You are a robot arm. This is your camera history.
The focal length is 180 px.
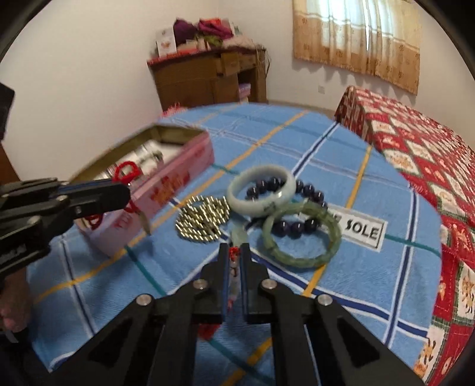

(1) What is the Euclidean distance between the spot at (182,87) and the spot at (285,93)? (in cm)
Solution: Roughly 134 centimeters
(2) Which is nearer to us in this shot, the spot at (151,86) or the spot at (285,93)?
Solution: The spot at (151,86)
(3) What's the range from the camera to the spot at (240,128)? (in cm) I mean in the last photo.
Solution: Roughly 31 centimeters
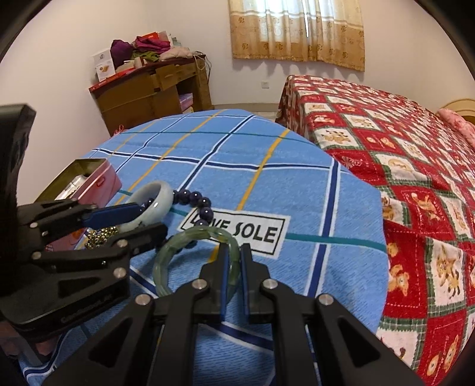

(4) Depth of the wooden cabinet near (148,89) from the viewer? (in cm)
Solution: Roughly 93 centimeters
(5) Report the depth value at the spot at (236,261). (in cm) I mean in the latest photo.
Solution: Roughly 11 centimeters
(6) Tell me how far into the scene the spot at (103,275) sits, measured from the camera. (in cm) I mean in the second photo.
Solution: Roughly 7 centimeters
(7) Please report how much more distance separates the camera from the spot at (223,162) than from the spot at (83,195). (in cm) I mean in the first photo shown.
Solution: Roughly 17 centimeters
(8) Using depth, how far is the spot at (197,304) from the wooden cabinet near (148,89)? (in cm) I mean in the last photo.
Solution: Roughly 127 centimeters
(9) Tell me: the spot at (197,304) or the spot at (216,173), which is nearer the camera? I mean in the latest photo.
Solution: The spot at (197,304)
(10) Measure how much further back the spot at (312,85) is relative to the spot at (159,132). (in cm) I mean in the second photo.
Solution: Roughly 31 centimeters
